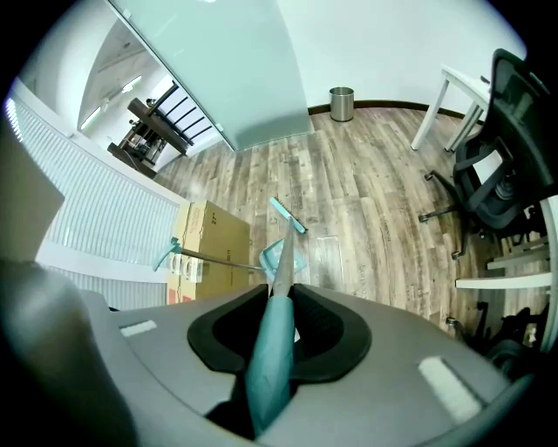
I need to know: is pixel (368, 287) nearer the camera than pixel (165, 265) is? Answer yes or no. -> No
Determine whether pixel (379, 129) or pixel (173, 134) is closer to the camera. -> Pixel (379, 129) is nearer the lens.
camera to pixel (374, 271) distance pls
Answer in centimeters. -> 66.2cm.
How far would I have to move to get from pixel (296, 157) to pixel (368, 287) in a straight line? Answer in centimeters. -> Looks like 111.9cm.
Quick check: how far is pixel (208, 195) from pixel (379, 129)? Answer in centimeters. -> That's roughly 186.6cm.
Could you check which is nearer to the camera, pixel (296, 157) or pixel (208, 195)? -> It's pixel (296, 157).
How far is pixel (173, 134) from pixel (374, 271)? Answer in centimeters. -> ~286.7cm
